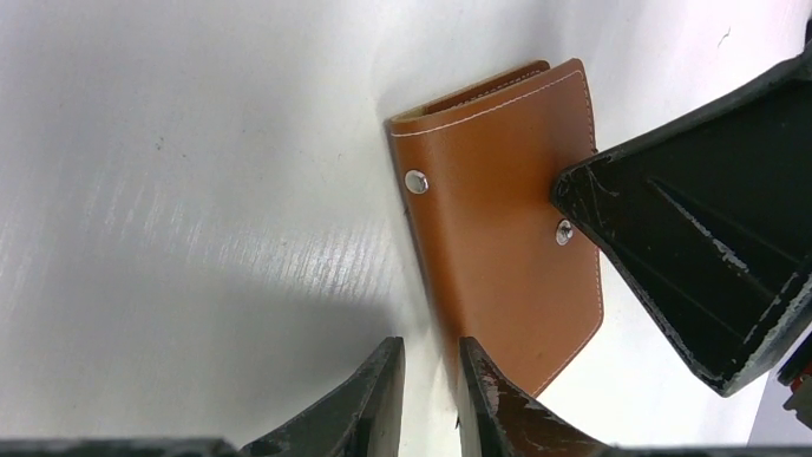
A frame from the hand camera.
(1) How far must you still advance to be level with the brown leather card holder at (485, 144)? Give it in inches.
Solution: about 1.5 inches
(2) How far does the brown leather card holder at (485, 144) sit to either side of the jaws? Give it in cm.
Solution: 1.7 centimeters to the right
